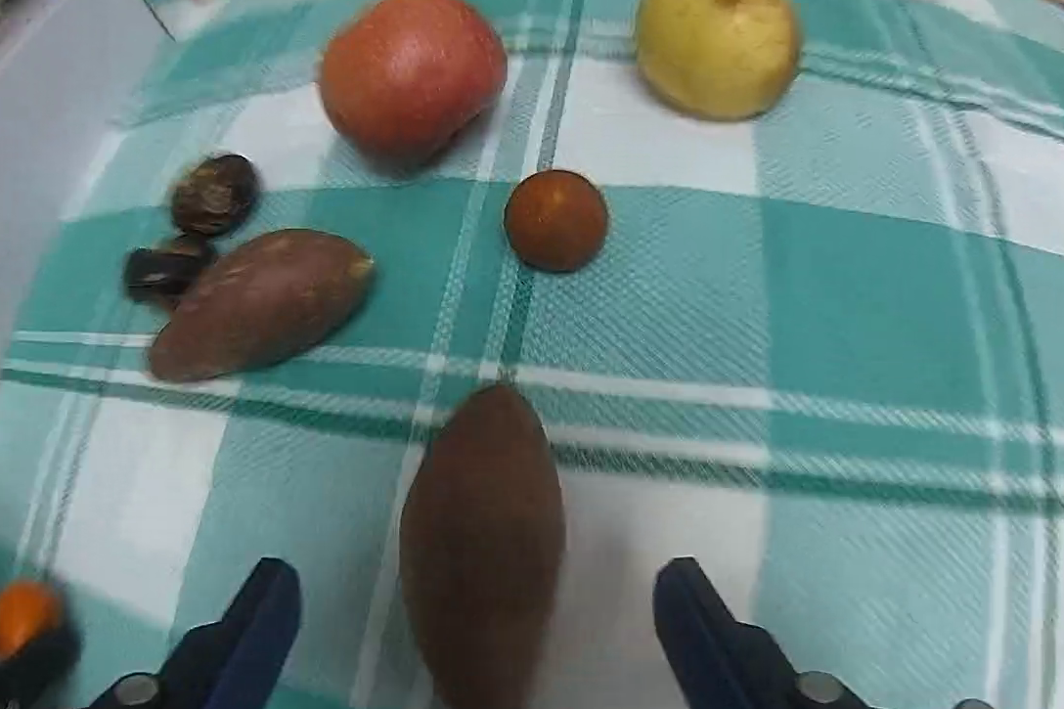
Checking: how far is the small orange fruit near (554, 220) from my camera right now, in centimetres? about 16.5 centimetres
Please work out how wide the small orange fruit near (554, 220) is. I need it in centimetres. about 3.1 centimetres
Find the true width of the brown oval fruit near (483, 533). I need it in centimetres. about 3.6 centimetres
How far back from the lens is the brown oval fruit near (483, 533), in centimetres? about 12.6 centimetres
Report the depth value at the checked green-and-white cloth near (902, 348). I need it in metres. about 0.147 metres
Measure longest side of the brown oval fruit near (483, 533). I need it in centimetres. about 7.7 centimetres
